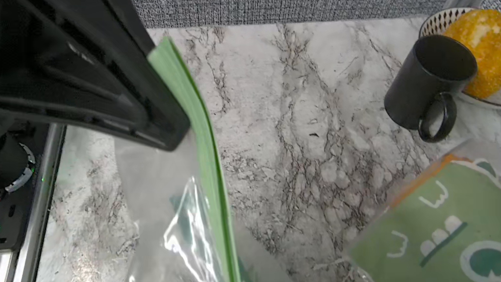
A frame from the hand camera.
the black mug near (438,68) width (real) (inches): 3.0
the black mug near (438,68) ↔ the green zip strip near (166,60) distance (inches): 18.7
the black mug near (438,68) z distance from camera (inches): 18.0
